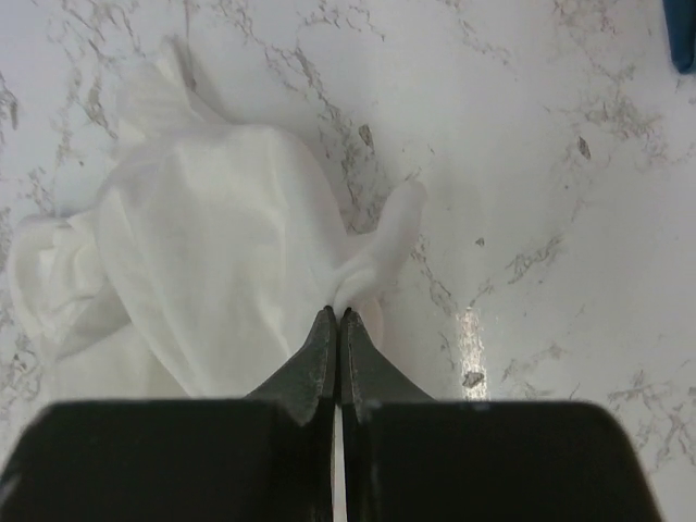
### Quick sanity check: point x=651, y=33 more than 0.2 m out from the camera? Reply YES or NO.
YES.

### Please determine how far apart point x=437, y=257 and point x=569, y=81 are. I need it in m.
0.129 m.

### is point x=181, y=360 more distant from the lens than point x=375, y=88
Reply YES or NO.
NO.

### Measure how far point x=185, y=178 and point x=375, y=88 are from each other. I need it in m.
0.128 m.

### Let me check the distance from point x=479, y=330 to point x=181, y=360. I need it in m.
0.168 m.

### Would you say point x=569, y=81 lies more than 0.2 m from where the camera is? Reply YES or NO.
YES.

### please estimate depth for point x=479, y=330
I need it in m.
0.253 m.

